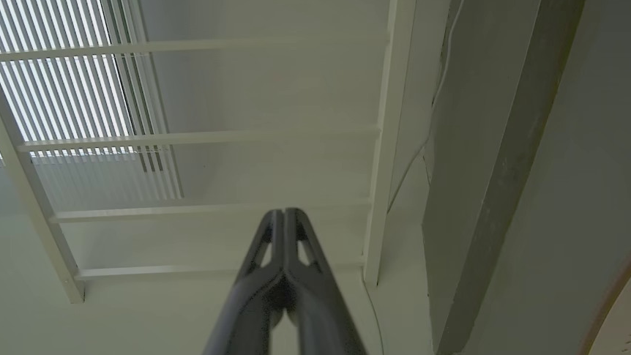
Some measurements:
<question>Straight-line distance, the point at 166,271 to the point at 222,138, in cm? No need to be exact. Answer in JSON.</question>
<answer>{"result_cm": 46}</answer>
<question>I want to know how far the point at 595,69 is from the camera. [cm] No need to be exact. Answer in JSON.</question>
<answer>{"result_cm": 58}</answer>
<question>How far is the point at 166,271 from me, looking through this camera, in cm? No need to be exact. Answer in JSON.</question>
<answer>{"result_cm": 97}</answer>
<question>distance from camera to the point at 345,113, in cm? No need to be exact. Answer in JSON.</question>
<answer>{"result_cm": 104}</answer>
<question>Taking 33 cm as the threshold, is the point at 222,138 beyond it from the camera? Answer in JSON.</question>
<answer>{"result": true}</answer>
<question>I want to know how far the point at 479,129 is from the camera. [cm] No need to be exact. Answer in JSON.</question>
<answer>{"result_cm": 77}</answer>
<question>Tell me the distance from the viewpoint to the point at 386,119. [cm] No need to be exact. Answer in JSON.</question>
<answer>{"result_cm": 79}</answer>
